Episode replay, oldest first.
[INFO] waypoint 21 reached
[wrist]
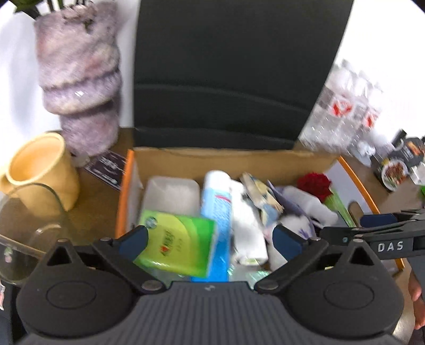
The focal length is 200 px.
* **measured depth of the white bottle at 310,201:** 22.4 centimeters
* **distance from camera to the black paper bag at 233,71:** 21.0 centimeters
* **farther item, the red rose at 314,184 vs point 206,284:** the red rose at 314,184
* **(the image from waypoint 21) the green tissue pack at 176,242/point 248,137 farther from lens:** point 248,137
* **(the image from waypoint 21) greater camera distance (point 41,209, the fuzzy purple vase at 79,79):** the fuzzy purple vase at 79,79
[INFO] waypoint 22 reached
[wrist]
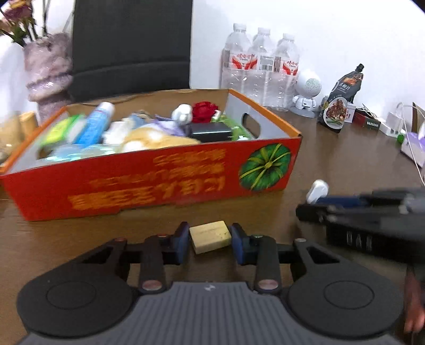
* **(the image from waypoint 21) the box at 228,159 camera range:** 24.6 centimeters
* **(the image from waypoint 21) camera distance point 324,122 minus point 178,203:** 16.2 centimeters
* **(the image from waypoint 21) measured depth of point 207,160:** 24.0 centimeters
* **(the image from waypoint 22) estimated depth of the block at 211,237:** 14.9 centimeters
